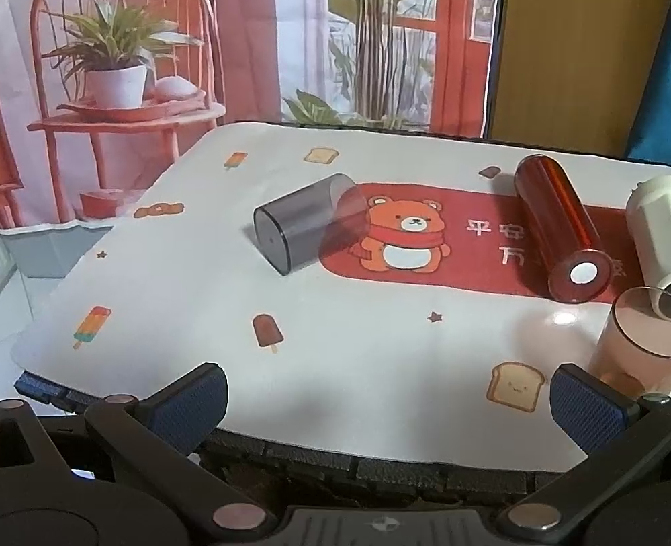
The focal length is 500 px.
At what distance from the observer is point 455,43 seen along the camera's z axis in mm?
807

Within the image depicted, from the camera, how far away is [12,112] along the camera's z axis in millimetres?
901

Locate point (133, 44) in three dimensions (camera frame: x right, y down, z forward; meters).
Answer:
(-0.392, -0.420, 0.825)

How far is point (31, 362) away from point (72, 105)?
2.364ft

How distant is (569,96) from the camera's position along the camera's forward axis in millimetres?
728

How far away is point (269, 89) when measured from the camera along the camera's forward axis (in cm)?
88.9

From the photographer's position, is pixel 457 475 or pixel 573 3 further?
pixel 573 3

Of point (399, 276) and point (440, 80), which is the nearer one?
point (399, 276)

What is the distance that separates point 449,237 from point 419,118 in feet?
1.533

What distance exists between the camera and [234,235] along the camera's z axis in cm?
52.5

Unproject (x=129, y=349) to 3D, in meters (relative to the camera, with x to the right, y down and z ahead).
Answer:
(-0.176, 0.066, 0.399)

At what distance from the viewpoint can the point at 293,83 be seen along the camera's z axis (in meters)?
0.880

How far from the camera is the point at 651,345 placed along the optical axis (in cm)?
28.0

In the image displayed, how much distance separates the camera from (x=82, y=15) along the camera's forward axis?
2.558 ft

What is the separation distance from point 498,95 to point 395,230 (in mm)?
487

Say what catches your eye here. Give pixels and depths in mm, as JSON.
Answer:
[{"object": "worktop", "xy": [383, 352], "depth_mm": 395}]

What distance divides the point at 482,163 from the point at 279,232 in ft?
1.095

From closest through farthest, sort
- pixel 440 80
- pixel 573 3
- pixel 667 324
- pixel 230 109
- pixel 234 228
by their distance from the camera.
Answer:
pixel 667 324, pixel 234 228, pixel 573 3, pixel 440 80, pixel 230 109
